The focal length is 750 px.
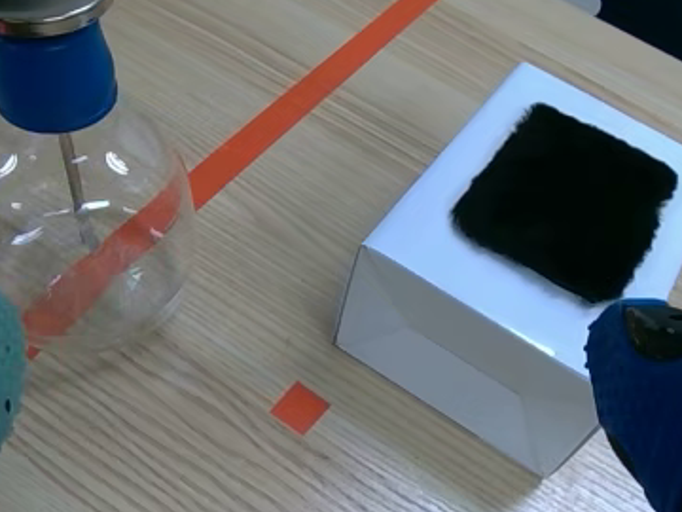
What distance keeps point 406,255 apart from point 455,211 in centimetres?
3.3

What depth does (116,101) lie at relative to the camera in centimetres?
27.5

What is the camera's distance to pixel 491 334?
28.1cm

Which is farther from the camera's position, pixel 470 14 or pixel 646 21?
pixel 646 21

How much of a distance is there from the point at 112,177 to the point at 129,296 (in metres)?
0.050

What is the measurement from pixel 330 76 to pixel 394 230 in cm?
19.8

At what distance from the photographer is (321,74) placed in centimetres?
46.6

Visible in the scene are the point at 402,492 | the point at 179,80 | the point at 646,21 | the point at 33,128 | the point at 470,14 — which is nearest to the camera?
the point at 33,128

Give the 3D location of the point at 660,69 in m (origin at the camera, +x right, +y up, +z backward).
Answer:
(0.227, 0.133, -0.524)

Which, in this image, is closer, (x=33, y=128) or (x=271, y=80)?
(x=33, y=128)

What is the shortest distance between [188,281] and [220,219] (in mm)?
42

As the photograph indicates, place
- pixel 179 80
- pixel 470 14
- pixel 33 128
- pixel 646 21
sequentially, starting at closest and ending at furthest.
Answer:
pixel 33 128 < pixel 179 80 < pixel 470 14 < pixel 646 21

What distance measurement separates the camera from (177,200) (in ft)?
0.975

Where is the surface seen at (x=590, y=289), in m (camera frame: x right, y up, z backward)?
(0.099, -0.013, -0.290)

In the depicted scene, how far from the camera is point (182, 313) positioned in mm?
350

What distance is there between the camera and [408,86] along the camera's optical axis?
0.472 m

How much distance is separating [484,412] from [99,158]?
0.613ft

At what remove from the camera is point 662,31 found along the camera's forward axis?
0.616 meters

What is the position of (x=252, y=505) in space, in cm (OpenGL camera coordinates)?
(-3.6, -10.2, -30.0)

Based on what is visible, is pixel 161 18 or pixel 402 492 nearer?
pixel 402 492

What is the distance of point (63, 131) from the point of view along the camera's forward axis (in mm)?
258

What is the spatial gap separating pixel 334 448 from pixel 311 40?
0.906ft

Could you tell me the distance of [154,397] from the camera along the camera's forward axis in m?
0.323
